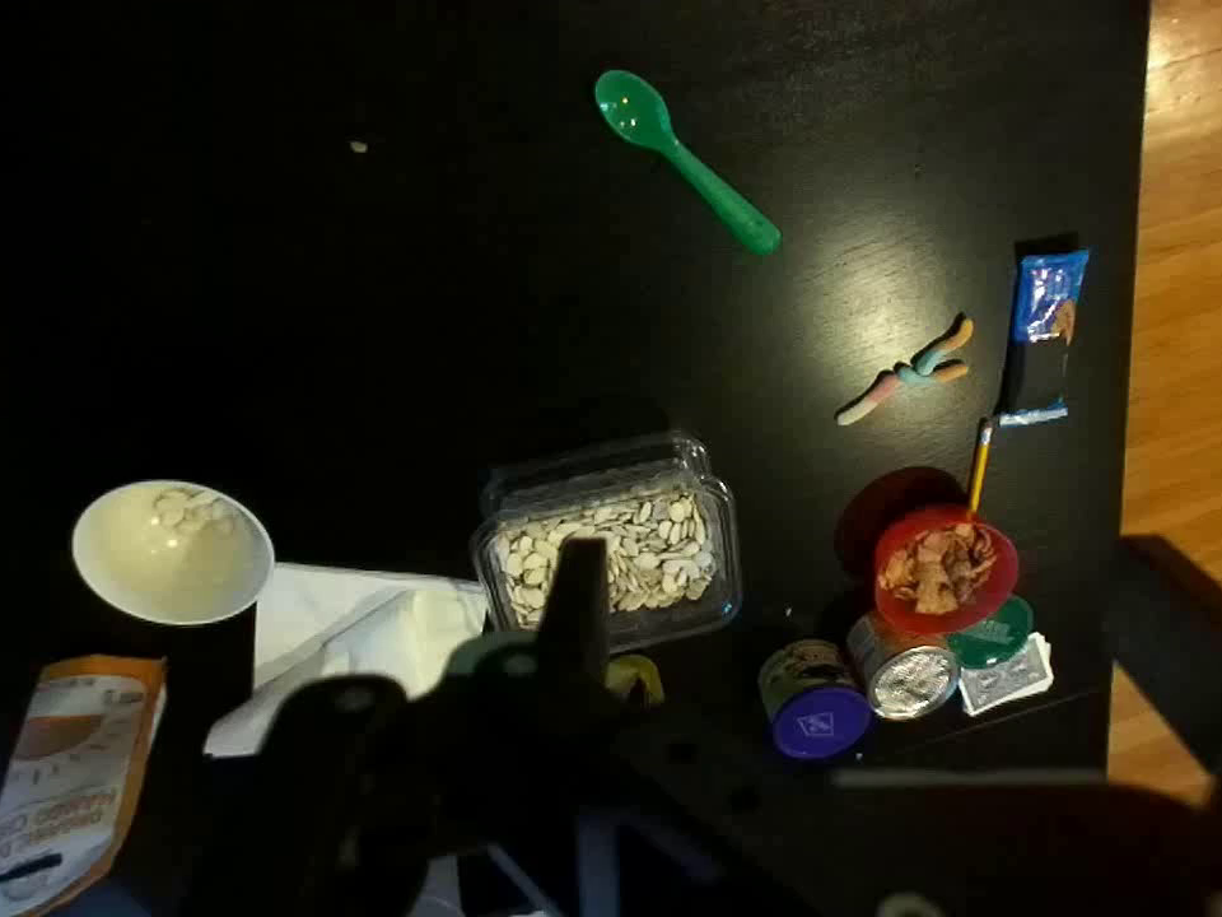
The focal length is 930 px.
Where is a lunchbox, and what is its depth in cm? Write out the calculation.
Pixel: (656, 559)
Edge pixels: (478, 579), (736, 520)
Apparent span = √((736 - 478)² + (579 - 520)²) = 265 px
Real span ≈ 18.9 cm
Depth = focal length × real span / apparent span = 930 × 18.9 / 265 = 66.3 cm
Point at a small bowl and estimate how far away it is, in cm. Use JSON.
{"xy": [172, 552], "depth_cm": 63.3}
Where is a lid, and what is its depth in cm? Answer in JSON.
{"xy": [587, 469], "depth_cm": 68.1}
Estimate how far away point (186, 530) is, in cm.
63.7
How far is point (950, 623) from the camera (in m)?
0.797
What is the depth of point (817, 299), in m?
0.655
